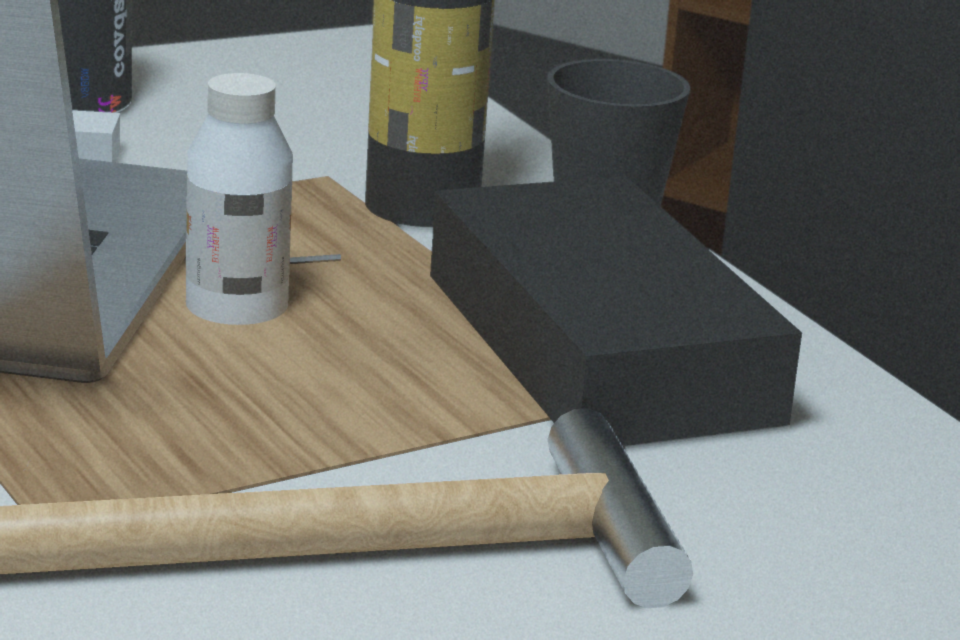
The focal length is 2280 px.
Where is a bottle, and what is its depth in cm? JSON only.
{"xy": [239, 205], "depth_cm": 101.1}
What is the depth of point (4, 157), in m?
0.891
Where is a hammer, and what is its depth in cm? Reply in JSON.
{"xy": [376, 519], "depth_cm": 84.9}
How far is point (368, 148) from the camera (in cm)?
116.2
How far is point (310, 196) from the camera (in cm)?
118.2
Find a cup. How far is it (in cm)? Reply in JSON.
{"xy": [615, 127], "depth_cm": 111.3}
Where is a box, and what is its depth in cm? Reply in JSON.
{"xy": [613, 309], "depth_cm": 96.7}
